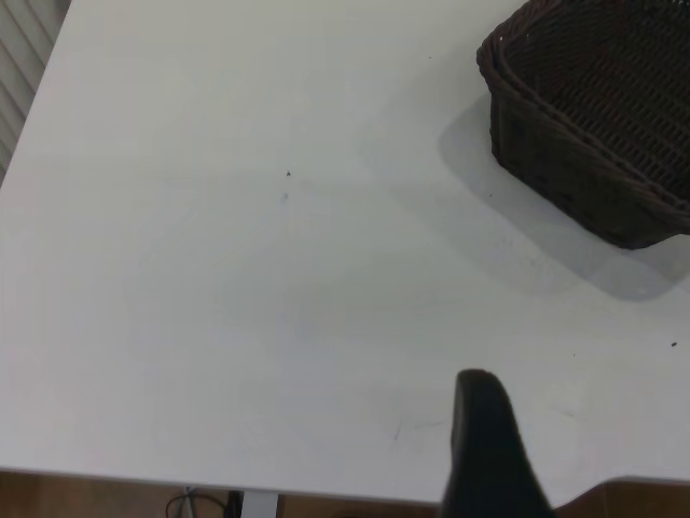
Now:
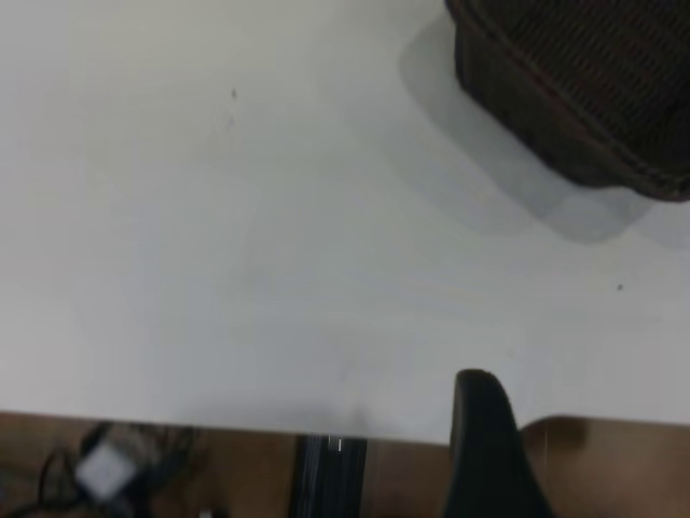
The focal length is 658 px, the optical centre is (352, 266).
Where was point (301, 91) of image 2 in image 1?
[348, 168]
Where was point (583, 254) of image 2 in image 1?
[633, 312]
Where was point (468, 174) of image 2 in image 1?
[510, 238]
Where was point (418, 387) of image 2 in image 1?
hidden
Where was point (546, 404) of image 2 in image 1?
[608, 464]
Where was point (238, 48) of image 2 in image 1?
[291, 134]
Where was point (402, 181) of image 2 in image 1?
[446, 245]
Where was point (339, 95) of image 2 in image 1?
[383, 171]
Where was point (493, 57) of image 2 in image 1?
[527, 115]
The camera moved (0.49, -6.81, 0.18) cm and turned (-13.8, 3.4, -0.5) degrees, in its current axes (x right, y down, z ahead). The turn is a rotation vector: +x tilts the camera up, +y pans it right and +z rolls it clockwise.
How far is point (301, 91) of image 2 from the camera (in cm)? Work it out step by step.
Match in image 1: (348, 168)
Lens distortion: small
Without the rotation = (348, 168) rotated by (13.8, -3.4, 0.5) degrees = (309, -4)
Disparity in y = -4 - 91 = -95 px
Pixels from centre = -4 - 266 = -270 px
Depth = (focal length * move down - pixels from centre * move ahead) / disparity = (658 * (-6.81) - (-270) * 0.18) / (-95) = (-4480.98 - (-48.6)) / (-95) = -4432.38 / (-95) = 46.7 cm
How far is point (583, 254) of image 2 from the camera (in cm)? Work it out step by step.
Match in image 1: (633, 312)
Lens distortion: small
Without the rotation = (633, 312) rotated by (13.8, -3.4, 0.5) degrees = (591, 155)
Disparity in y = 155 - 254 = -99 px
Pixels from centre = 155 - 266 = -111 px
Depth = (focal length * move down - pixels from centre * move ahead) / disparity = (658 * (-6.81) - (-111) * 0.18) / (-99) = (-4480.98 - (-19.98)) / (-99) = -4461 / (-99) = 45.1 cm
